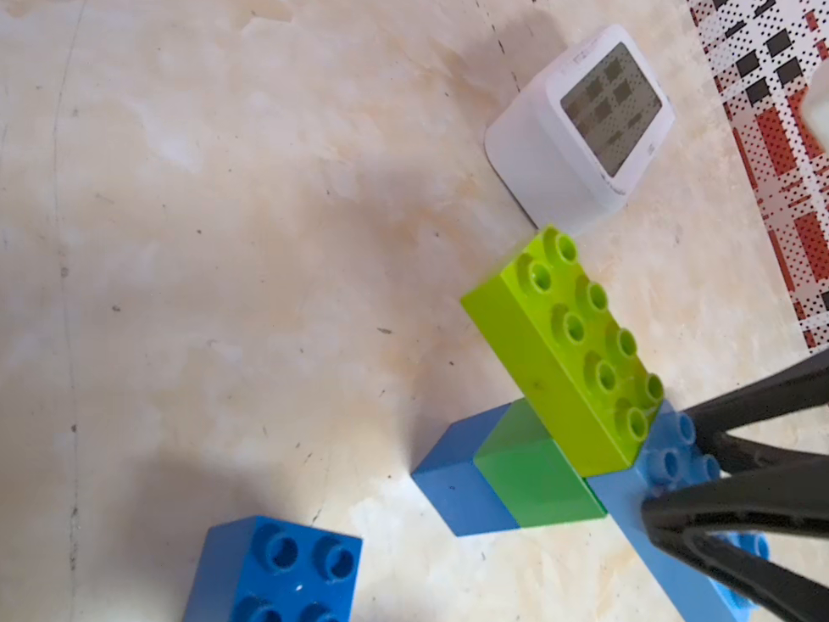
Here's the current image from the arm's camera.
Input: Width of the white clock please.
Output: 74 mm
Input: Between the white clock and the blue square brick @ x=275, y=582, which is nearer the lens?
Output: the blue square brick
